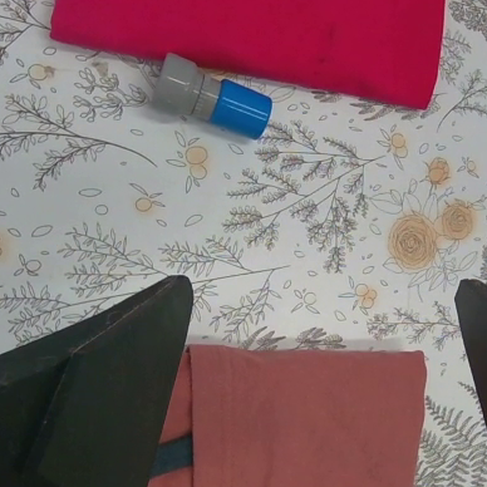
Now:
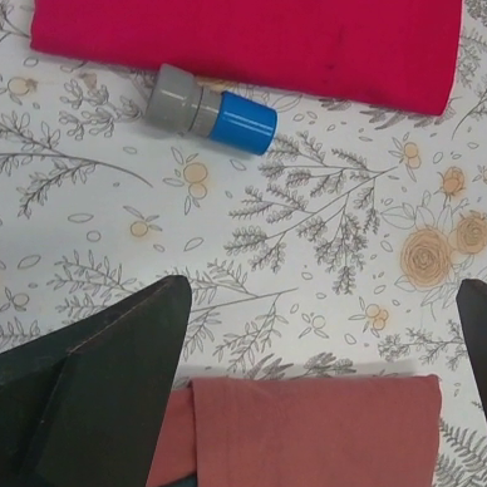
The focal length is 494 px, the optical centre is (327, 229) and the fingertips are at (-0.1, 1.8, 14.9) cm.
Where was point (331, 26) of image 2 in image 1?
[323, 24]
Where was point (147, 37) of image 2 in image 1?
[154, 29]
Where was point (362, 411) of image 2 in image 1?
[350, 382]
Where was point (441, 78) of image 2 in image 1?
[425, 74]
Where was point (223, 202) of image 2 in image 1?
[221, 182]
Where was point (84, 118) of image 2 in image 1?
[96, 102]
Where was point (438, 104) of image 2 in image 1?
[423, 98]
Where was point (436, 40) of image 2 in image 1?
[420, 38]
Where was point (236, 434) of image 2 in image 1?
[230, 400]
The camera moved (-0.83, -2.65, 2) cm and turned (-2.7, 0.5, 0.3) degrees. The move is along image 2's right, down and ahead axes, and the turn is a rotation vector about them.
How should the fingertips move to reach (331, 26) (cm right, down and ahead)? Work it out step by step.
Match in image 1: (323, 24)
Lens distortion: small
Without the rotation = (323, 24) rotated by (2.7, -0.5, -0.3) degrees = (317, -4)
Shift in y = -4 - 26 = -30 px
Pixels from centre = -4 - 229 = -233 px
Depth = (focal length * move down - pixels from centre * move ahead) / shift = (494 * (-2.65) - (-233) * 2) / (-30) = (-1309.1 - (-466)) / (-30) = -843.1 / (-30) = 28.1 cm
Right of the camera = (x - centre x) * depth / focal length = (331 - 327) * 28.1 / 494 = 0.2 cm
Down from the camera = (y - centre y) * depth / focal length = (26 - 229) * 28.1 / 494 = -11.5 cm
Offset = (right, down, depth) - fingertips = (0.2, -11.5, 28.1) - (-0.1, 1.8, 14.9) = (0.3, -13.3, 13.2) cm
If I closed now, would that point be between the fingertips? no
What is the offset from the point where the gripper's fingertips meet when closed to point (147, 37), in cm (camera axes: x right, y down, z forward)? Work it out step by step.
Match in image 1: (154, 29)
Lens distortion: small
Without the rotation = (154, 29) rotated by (2.7, -0.5, -0.3) degrees = (144, 2)
Shift in y = 2 - 37 = -35 px
Pixels from centre = 2 - 229 = -227 px
Depth = (focal length * move down - pixels from centre * move ahead) / shift = (494 * (-2.65) - (-227) * 2) / (-35) = (-1309.1 - (-454)) / (-35) = -855.1 / (-35) = 24.4 cm
Right of the camera = (x - centre x) * depth / focal length = (147 - 327) * 24.4 / 494 = -8.9 cm
Down from the camera = (y - centre y) * depth / focal length = (37 - 229) * 24.4 / 494 = -9.5 cm
Offset = (right, down, depth) - fingertips = (-8.9, -9.5, 24.4) - (-0.1, 1.8, 14.9) = (-8.8, -11.3, 9.5) cm
If I closed now, would that point be between the fingertips? no
